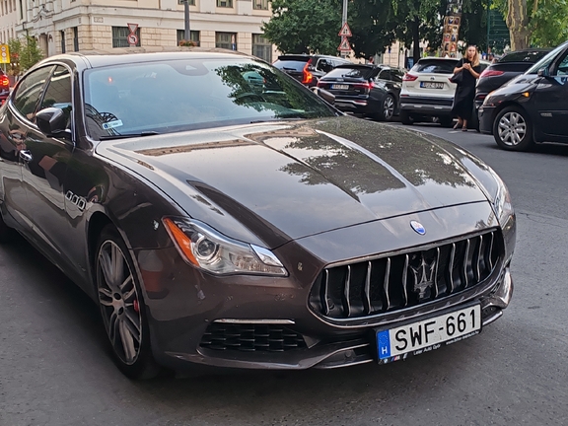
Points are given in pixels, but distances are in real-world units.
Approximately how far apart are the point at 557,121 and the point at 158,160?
780 cm

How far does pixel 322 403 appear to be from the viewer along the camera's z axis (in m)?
2.98

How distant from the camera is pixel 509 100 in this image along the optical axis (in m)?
10.5

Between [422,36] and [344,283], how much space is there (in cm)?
3145

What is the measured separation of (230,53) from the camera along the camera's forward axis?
491cm

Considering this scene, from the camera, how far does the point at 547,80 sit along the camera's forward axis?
32.8ft

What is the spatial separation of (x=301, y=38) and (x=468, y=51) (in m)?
24.1

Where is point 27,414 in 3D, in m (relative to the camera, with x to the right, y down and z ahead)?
(-1.03, 0.81, 2.95)

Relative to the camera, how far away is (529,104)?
33.5 ft

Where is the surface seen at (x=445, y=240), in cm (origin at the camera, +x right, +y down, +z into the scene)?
(65, 11, 294)

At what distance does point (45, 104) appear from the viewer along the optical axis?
460 cm

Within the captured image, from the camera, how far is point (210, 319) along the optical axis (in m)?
2.76

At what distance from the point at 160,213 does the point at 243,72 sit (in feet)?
6.35

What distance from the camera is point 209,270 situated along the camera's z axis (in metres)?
2.74

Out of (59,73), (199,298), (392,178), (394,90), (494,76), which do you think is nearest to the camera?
(199,298)

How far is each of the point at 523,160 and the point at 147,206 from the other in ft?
25.4

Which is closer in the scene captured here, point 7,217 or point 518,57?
point 7,217

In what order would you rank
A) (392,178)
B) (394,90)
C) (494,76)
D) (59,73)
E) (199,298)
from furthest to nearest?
(394,90)
(494,76)
(59,73)
(392,178)
(199,298)

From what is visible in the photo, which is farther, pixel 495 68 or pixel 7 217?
pixel 495 68

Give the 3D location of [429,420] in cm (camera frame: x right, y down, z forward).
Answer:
(56, 80, 285)

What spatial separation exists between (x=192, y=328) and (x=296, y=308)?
41 cm

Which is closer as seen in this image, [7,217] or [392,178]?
[392,178]

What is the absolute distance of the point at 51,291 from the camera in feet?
14.8
